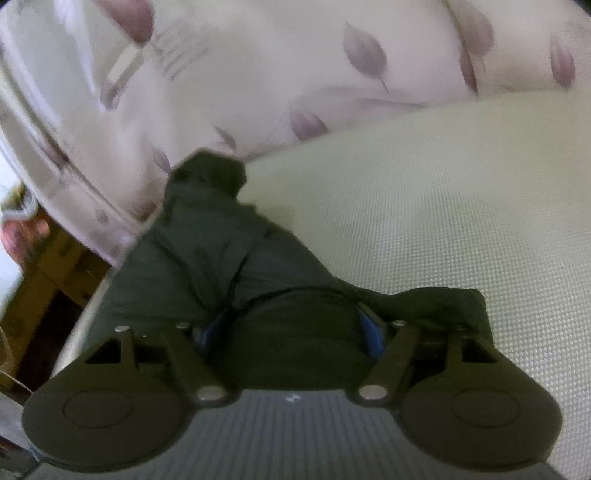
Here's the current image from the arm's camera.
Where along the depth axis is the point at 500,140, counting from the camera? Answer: Approximately 0.206 meters
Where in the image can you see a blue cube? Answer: I don't see any blue cube in this image.
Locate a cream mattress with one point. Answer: 443,222
